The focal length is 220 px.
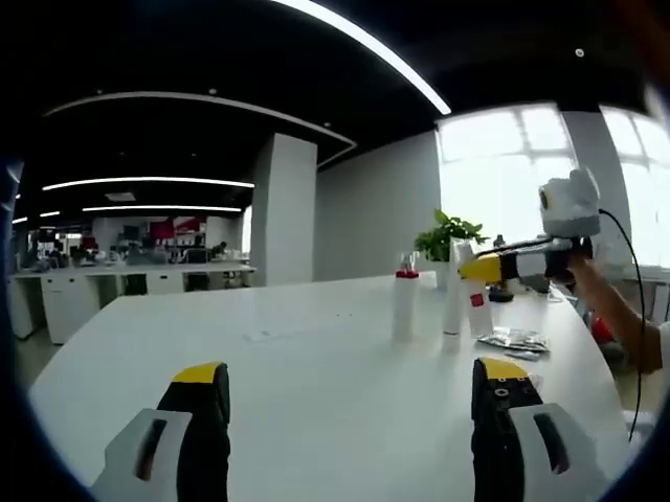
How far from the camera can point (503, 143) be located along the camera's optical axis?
1.710 meters

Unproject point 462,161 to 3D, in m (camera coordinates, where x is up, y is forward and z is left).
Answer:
(1.187, 2.108, -1.335)

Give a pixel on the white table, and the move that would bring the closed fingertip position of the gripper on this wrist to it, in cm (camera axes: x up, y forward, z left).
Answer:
[293, 366], offset (-9.9, 17.0, 7.5)

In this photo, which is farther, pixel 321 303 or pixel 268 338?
pixel 321 303

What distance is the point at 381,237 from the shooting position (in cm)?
298.0

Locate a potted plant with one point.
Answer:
(447, 234)

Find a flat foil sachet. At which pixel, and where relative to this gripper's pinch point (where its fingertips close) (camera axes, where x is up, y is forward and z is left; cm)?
(512,339), offset (-9.7, 20.4, -32.9)

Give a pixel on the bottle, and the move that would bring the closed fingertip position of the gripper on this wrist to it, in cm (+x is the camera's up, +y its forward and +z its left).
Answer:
[479,313], offset (-0.6, 9.6, -15.8)

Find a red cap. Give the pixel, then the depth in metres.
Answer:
(407, 274), 0.386 metres

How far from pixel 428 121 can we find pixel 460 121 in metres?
0.435

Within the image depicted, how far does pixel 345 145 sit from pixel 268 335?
3.450 meters

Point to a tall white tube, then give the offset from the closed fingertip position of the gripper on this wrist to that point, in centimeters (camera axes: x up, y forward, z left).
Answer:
[453, 298], offset (-0.5, 20.1, -17.5)

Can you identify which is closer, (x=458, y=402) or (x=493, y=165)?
(x=458, y=402)

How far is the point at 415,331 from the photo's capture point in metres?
0.449

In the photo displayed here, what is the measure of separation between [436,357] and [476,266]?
0.624 feet

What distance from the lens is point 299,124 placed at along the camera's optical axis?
2509 millimetres

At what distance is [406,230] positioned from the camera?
105.67 inches

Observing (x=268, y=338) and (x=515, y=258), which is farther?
(x=268, y=338)

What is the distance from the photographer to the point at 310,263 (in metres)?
3.033

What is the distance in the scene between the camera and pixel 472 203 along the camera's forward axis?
2.072 metres

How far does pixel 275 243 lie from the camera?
2681mm

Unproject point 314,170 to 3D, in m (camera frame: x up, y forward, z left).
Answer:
(1.352, 2.986, 0.462)

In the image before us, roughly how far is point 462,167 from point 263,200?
98.13 inches
